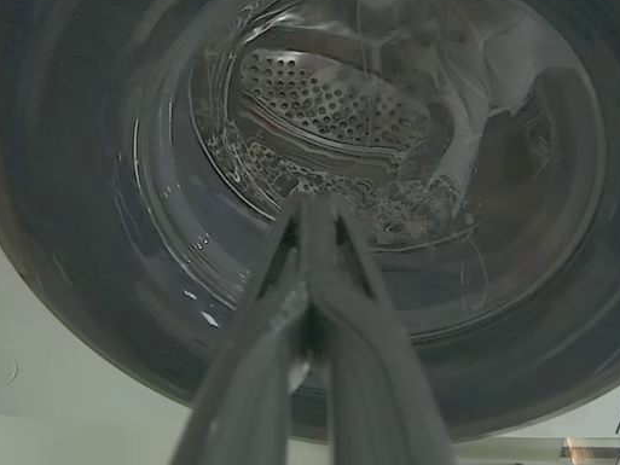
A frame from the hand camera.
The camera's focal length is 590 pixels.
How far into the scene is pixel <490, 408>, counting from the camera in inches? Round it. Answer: 18 inches.
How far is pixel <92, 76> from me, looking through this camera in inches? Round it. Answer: 13 inches.
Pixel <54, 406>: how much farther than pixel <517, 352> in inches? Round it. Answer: 6 inches.
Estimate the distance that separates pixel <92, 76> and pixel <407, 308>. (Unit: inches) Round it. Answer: 11 inches.
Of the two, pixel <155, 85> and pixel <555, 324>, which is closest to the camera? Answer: Pixel <155, 85>.
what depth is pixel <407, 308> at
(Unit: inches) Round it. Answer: 18 inches.
